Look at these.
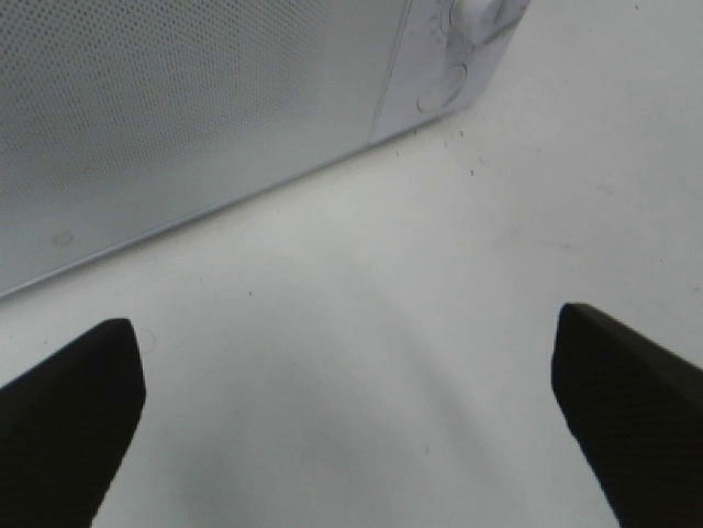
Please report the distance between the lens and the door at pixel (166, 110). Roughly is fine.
0.21m

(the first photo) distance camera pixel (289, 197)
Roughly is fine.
0.31m

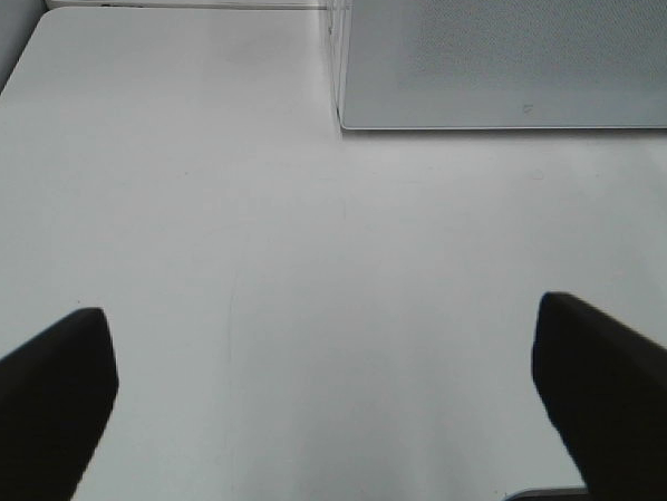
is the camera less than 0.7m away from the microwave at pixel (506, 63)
Yes

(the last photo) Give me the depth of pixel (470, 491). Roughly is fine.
0.34m

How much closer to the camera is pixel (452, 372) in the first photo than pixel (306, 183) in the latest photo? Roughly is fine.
0.22m

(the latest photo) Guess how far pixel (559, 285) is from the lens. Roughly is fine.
0.43m

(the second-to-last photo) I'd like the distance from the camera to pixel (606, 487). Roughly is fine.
0.11m

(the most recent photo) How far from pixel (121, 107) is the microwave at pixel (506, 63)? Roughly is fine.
0.37m

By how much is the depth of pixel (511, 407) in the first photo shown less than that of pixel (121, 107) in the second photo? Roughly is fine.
0.29m

